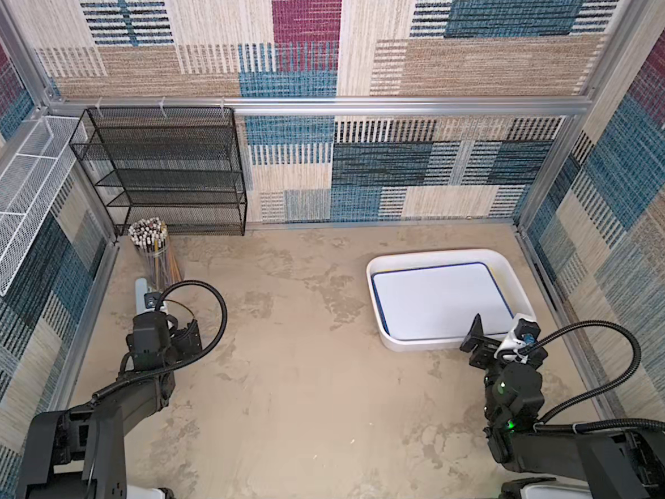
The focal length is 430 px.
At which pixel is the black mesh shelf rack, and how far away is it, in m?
(181, 167), 1.115 m
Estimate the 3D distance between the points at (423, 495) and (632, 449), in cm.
39.8
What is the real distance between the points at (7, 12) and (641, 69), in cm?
120.8
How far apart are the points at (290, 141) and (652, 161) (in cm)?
74.4
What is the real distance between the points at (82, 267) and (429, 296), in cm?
89.0
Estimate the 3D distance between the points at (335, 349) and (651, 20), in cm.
88.7
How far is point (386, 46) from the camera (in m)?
0.880
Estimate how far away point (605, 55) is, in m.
0.888
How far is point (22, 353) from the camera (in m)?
0.876
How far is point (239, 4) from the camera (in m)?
0.806
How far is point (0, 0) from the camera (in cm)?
78.1
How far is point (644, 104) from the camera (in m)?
0.823
